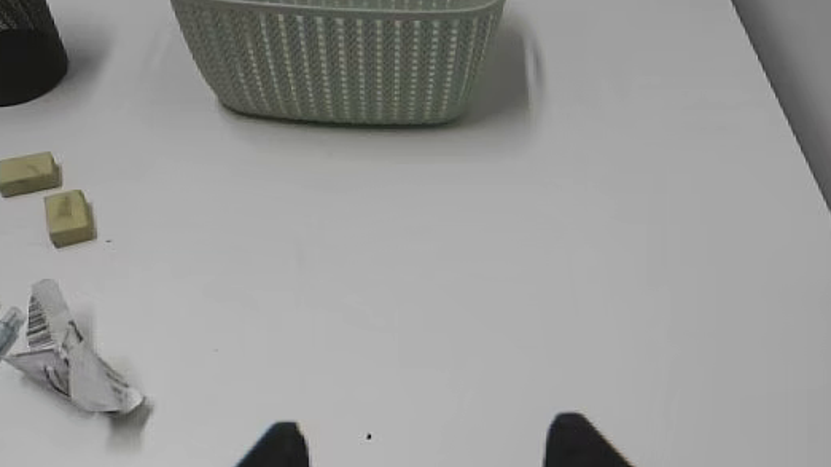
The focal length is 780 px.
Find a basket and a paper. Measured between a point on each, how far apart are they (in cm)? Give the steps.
Basket: pixel (319, 40), depth ~ 45.1 cm
Paper: pixel (58, 359), depth ~ 37.9 cm
Gap in the image plane ~ 21.2 cm
Depth gap = 45.1 - 37.9 = 7.2 cm
Straight-line distance = sqrt(gap in the image plane**2 + depth gap**2) = sqrt(21.2**2 + 7.2**2) = 22.4 cm
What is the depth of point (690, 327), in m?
0.42
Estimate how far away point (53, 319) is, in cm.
39.8
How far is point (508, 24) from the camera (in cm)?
59.0
